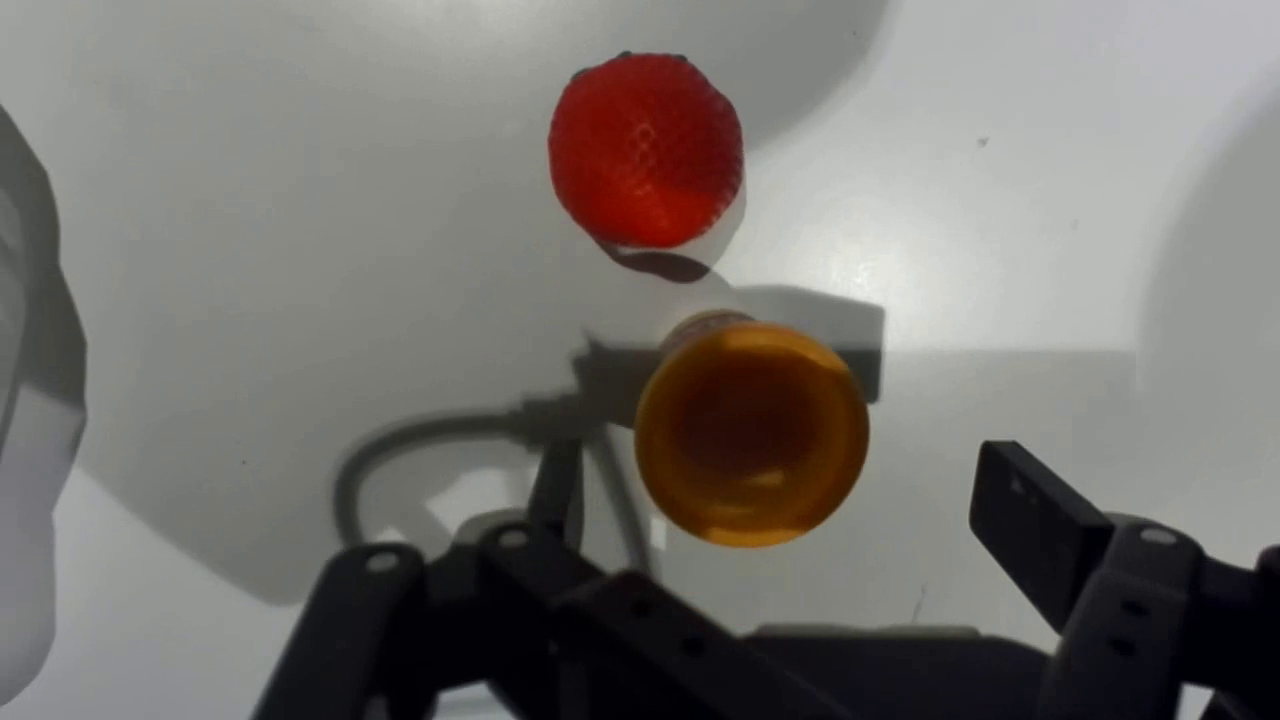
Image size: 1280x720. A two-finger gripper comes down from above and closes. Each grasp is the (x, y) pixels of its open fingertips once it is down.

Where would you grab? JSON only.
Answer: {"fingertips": [[601, 456], [874, 345]]}

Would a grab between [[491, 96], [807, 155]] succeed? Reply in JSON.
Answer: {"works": true}

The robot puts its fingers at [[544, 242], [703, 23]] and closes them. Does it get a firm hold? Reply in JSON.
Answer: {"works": true}

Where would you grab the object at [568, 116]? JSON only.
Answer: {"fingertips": [[516, 146], [776, 146]]}

